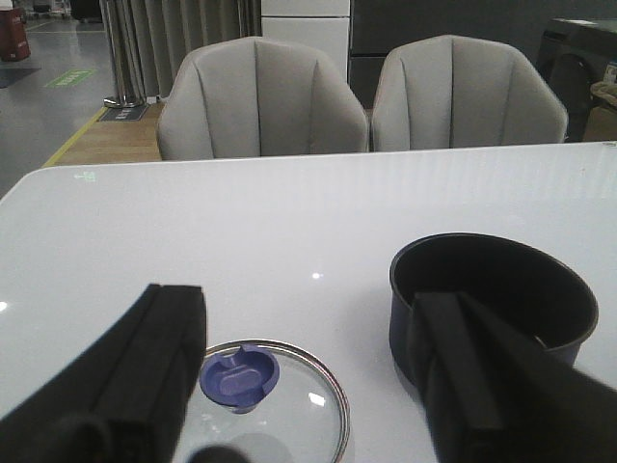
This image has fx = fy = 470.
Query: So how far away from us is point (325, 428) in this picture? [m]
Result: 0.390 metres
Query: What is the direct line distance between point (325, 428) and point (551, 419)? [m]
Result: 0.354 metres
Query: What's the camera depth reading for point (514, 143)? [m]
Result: 1.197 metres
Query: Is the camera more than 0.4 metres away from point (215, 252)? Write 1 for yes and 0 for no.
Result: 1
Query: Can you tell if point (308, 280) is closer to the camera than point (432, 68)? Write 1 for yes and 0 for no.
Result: 1
